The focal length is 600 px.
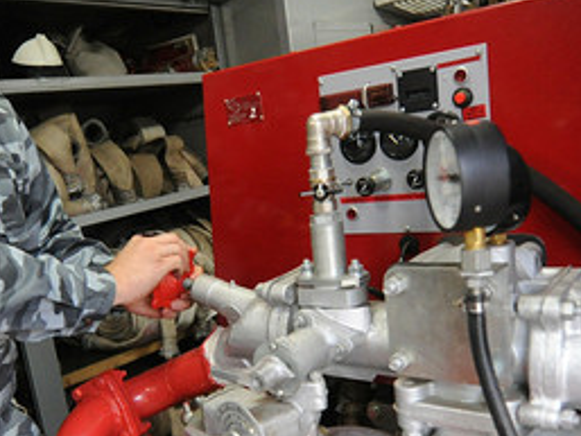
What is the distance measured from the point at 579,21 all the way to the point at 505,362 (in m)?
0.57

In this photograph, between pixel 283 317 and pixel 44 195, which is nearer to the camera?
pixel 283 317

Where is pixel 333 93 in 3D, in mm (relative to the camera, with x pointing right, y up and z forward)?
(74, 238, 1184)

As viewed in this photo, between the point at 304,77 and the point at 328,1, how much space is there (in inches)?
93.9

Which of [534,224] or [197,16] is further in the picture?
[197,16]

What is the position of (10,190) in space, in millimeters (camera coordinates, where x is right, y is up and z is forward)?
(-539, 50, 1083)

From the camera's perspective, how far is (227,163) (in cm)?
136

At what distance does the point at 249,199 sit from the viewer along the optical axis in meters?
1.34

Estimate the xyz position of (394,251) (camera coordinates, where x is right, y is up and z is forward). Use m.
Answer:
(0.19, -0.07, 1.17)

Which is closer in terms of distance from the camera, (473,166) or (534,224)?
(473,166)

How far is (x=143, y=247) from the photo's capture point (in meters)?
0.99

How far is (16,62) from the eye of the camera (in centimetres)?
225

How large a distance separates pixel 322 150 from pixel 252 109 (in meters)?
0.56

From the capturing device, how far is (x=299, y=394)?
74 cm

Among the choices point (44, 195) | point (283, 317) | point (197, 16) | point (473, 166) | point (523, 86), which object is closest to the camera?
point (473, 166)

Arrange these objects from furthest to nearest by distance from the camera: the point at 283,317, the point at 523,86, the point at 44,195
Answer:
the point at 44,195, the point at 523,86, the point at 283,317

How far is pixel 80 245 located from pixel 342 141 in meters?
0.60

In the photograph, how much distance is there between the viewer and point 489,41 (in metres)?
1.03

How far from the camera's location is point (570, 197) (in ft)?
3.21

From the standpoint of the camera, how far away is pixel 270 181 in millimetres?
1300

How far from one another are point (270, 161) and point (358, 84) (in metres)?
0.25

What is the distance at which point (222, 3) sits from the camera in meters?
3.15

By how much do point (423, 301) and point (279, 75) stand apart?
68 cm
